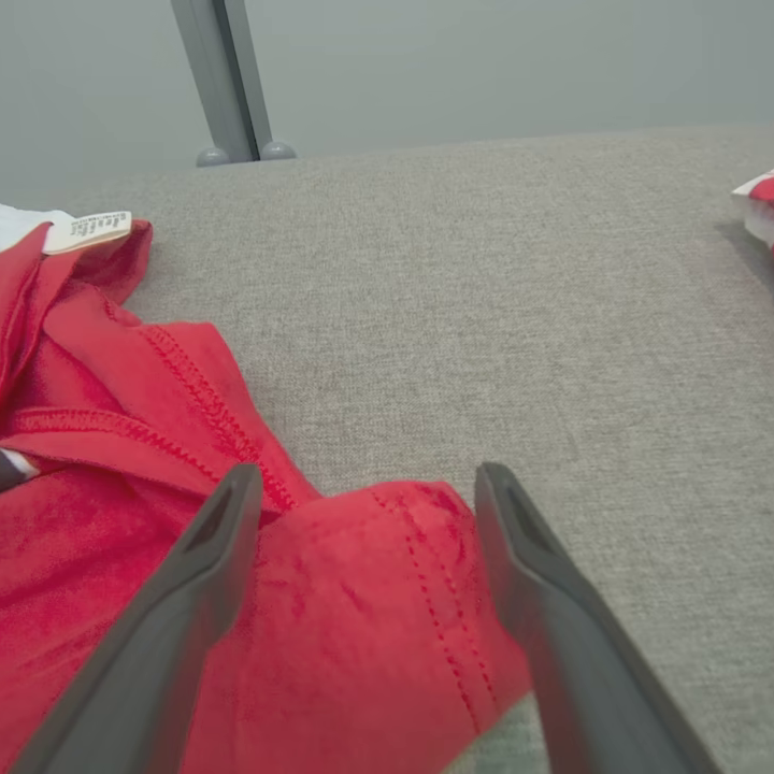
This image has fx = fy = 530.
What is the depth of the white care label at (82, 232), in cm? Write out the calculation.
Actual size ~ 3.0 cm
Edges: (45, 240), (130, 223)
Size in the image = sqrt((130 - 45)**2 + (240 - 223)**2) = 87 px
Distance from the camera = focal length * actual size / size in the image = 530 * 3.0 / 87 = 18.3 cm
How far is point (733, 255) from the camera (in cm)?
20.0
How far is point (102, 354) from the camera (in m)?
0.142
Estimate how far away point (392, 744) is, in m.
0.094
